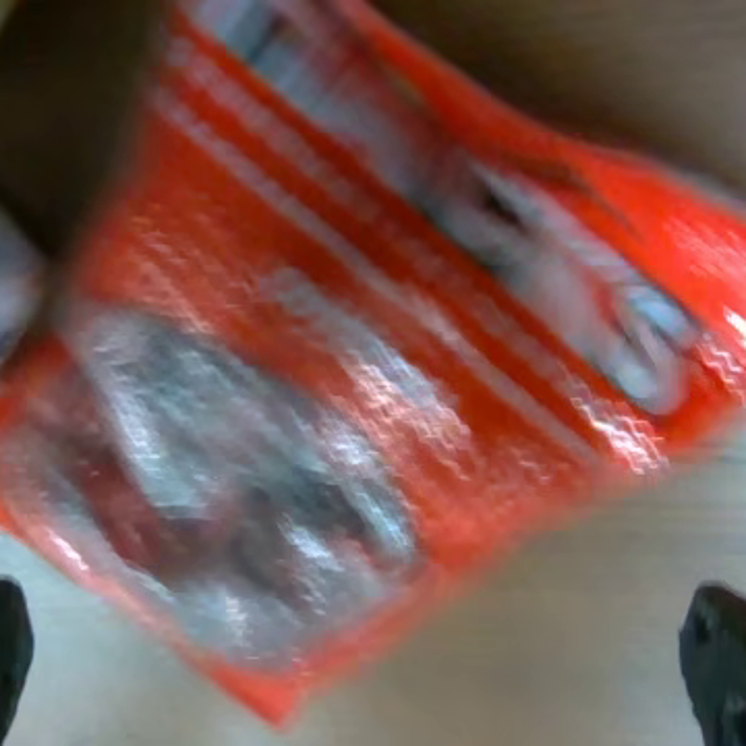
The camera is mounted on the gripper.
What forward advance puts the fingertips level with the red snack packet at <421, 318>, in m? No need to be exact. 0.02
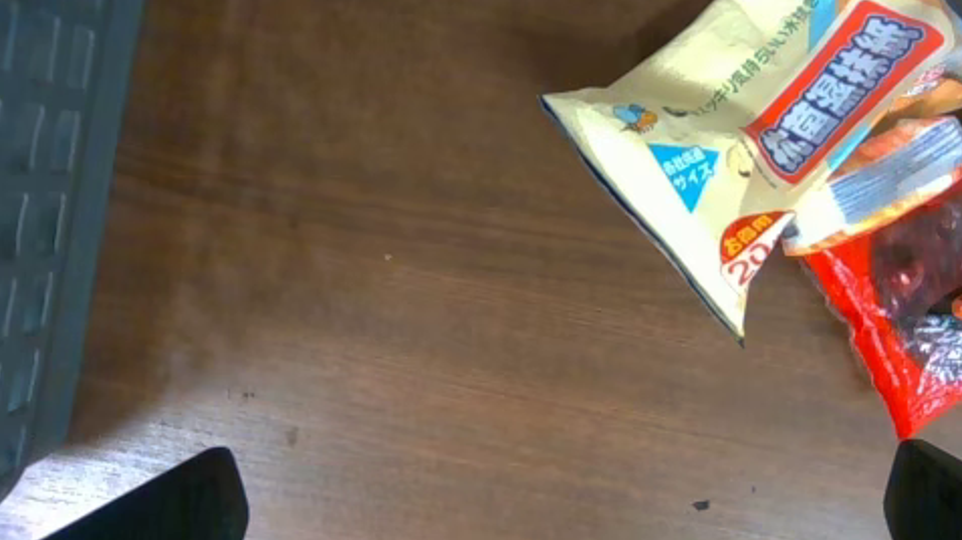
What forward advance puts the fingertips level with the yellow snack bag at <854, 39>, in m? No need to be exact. 0.22
